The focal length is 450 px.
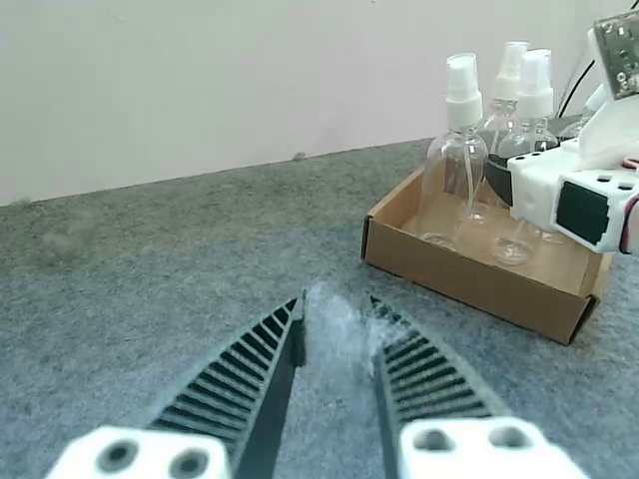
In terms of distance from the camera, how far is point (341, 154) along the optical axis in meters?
0.508

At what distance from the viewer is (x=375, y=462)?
21.4cm

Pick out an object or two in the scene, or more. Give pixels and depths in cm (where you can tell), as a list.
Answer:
- cardboard box (469, 274): 29.2 cm
- small clear bottle (337, 327)

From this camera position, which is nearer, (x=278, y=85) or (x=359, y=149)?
(x=278, y=85)

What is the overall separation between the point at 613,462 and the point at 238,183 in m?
0.358

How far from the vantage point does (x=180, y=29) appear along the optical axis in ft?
1.269

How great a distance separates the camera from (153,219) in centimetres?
38.8

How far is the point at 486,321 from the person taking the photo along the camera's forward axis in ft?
0.963

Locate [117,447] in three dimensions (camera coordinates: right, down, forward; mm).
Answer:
(-33, 34, 74)

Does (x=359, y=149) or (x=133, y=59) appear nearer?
(x=133, y=59)

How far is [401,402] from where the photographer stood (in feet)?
0.305

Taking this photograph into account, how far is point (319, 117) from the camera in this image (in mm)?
483

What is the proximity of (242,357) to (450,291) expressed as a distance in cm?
22.9

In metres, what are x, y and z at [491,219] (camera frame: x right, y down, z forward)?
(0.153, -0.016, 0.400)

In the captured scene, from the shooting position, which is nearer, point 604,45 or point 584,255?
point 604,45

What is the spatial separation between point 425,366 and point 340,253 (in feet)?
0.829

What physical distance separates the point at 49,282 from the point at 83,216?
0.090 metres

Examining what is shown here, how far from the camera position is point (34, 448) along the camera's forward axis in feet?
0.706
